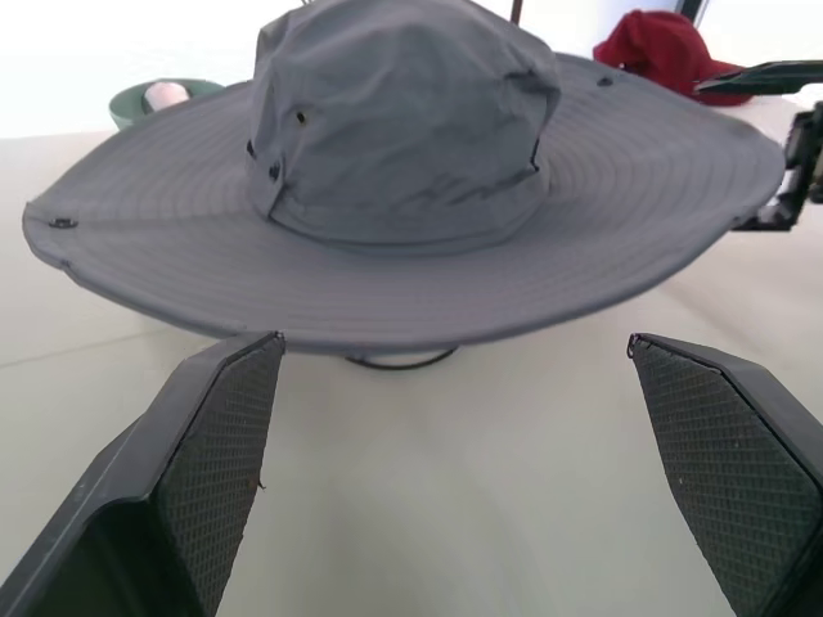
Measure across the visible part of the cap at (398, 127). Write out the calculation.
True span ≈ 14.0 cm
Endpoints: (251, 127), (545, 127)
Apparent span = 545 − 251 = 294 px
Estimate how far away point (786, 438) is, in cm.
6.2
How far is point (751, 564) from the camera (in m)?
0.068
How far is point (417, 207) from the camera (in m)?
0.229
